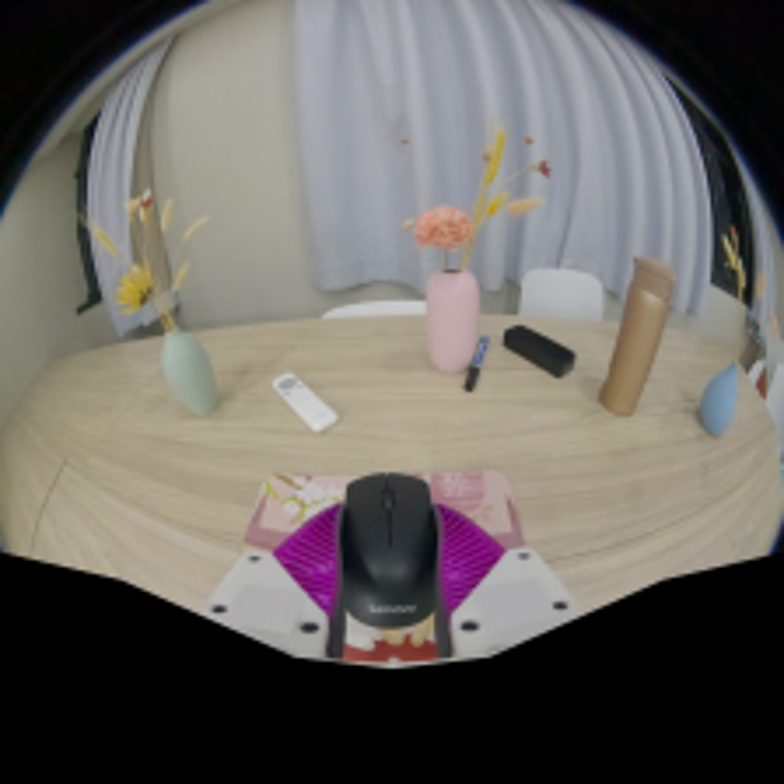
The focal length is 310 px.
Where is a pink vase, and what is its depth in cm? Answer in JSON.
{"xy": [453, 299], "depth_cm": 36.3}
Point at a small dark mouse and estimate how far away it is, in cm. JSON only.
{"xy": [386, 533], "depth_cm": 12.0}
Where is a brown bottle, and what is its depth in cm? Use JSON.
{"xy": [628, 372], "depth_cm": 30.4}
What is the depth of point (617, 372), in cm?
31.8
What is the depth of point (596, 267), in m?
0.849
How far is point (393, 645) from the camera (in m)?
0.168
